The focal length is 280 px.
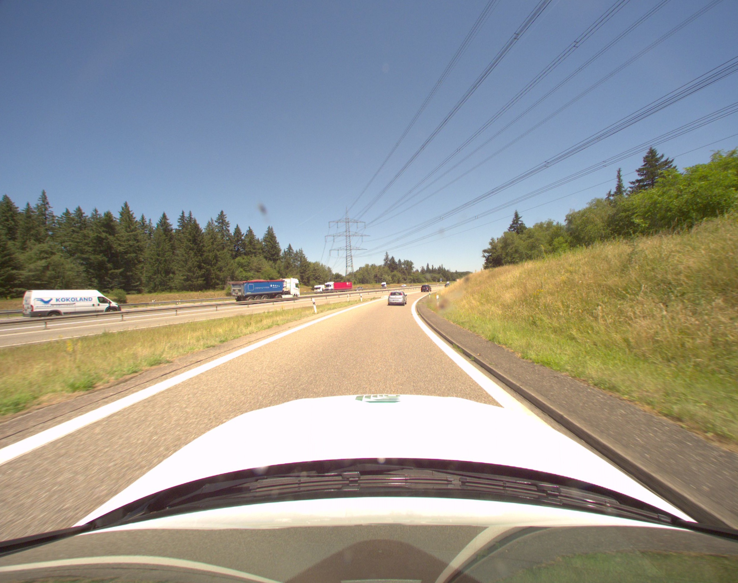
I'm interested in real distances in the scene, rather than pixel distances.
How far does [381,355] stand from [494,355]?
259 centimetres

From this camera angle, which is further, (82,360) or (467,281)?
(467,281)

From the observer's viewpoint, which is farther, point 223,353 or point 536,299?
point 536,299

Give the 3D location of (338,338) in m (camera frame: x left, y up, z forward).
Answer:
(1.19, -1.59, 9.25)

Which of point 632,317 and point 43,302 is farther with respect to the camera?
point 43,302

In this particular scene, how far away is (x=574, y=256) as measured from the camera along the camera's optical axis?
47.2 feet

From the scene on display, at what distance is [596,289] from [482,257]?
74.2 m

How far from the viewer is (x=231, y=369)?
17.7 feet

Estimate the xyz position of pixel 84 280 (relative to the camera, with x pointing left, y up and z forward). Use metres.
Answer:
(83.09, 2.70, 79.29)

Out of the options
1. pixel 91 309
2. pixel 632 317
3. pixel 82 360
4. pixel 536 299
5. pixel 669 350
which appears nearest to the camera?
pixel 669 350

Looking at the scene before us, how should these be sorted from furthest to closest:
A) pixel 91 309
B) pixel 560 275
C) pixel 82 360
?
pixel 91 309, pixel 560 275, pixel 82 360

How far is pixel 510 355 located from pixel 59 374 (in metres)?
8.95

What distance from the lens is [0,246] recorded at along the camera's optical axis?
63.6m

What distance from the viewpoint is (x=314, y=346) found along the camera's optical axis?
7.73 metres

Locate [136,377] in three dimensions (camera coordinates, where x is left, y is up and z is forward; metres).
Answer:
(4.43, -1.60, 5.14)

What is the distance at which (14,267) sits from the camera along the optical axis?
65.5 meters

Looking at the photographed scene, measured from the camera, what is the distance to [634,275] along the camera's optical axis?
8.43 metres

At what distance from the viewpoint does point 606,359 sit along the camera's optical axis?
4.95 meters

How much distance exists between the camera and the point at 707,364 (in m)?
4.16

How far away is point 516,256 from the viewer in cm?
6740

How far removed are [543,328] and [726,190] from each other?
14.3 m

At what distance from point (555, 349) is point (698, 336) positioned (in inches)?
86.5

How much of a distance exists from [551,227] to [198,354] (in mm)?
80352
